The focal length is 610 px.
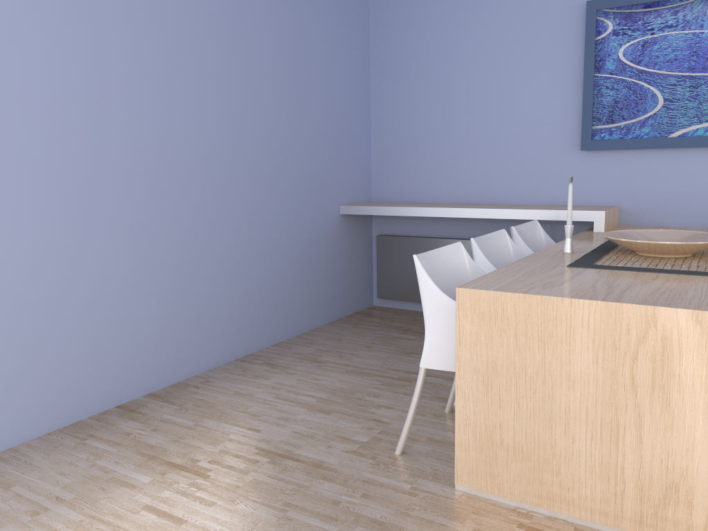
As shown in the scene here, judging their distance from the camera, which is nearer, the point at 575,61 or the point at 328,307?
the point at 575,61

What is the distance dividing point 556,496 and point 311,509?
79 cm

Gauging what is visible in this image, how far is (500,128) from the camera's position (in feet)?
13.9

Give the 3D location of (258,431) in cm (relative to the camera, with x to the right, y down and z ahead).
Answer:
(-41, 71, 265)

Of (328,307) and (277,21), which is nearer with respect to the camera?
(277,21)

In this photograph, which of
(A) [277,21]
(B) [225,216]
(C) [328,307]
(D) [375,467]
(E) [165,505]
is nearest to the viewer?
(E) [165,505]

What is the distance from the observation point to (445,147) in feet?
14.6

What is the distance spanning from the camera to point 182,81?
3162mm

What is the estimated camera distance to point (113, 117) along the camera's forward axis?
284 cm

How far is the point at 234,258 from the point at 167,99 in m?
0.97

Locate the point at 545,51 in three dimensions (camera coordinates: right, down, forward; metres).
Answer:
(1.25, -1.39, 4.00)

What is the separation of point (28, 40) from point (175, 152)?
855mm

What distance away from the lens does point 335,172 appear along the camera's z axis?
4401 mm

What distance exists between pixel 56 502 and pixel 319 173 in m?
2.70

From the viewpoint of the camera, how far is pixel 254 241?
3714 mm

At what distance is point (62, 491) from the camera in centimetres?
218

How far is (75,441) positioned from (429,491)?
151 cm

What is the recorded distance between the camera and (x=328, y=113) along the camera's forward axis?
4.28 m

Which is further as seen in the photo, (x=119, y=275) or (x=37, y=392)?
(x=119, y=275)

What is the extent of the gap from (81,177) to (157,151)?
17.7 inches

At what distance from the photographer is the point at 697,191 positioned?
12.0 feet

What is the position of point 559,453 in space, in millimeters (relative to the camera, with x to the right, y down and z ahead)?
(642, 588, 1921)

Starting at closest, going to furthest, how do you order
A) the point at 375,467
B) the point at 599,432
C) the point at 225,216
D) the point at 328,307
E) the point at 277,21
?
the point at 599,432 < the point at 375,467 < the point at 225,216 < the point at 277,21 < the point at 328,307
